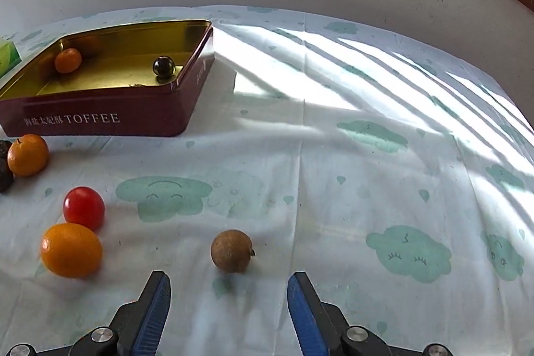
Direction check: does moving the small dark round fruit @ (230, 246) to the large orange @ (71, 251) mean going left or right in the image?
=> left
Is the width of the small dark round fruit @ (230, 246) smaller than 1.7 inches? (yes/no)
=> yes
